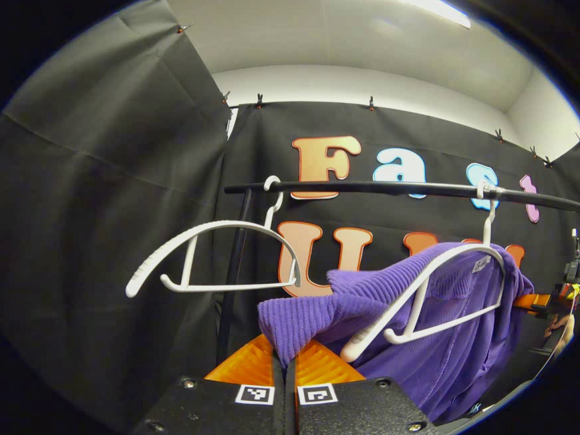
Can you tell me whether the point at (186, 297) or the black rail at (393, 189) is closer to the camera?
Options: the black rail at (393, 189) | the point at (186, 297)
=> the black rail at (393, 189)
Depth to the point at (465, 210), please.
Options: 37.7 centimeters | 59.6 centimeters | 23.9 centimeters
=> 59.6 centimeters
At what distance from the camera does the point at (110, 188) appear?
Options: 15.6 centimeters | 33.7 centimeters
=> 33.7 centimeters
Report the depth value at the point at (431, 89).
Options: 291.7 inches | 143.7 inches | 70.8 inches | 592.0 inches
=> 70.8 inches
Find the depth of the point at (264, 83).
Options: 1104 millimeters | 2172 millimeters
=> 2172 millimeters
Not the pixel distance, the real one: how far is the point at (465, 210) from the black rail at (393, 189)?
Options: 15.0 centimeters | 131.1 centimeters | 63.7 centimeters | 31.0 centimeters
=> 63.7 centimeters
